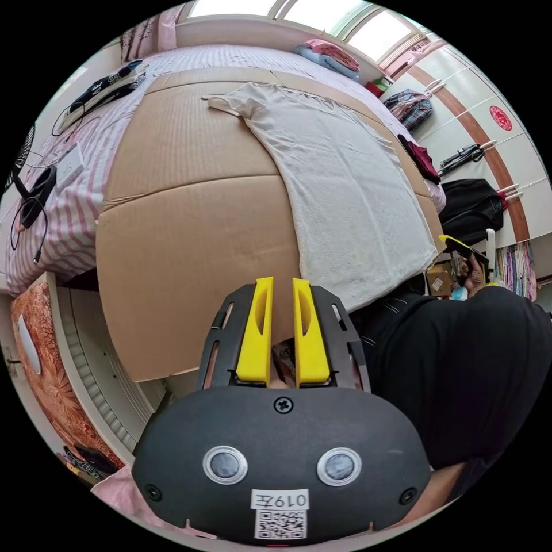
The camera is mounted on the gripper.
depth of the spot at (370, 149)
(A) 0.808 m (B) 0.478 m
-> (B)
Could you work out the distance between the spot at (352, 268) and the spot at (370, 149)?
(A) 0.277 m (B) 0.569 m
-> (B)
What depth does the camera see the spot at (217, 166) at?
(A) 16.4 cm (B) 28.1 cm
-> (B)
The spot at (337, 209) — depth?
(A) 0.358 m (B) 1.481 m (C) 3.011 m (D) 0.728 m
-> (A)
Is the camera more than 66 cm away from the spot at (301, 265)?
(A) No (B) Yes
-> (A)
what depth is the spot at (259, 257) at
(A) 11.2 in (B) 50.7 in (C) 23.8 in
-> (A)
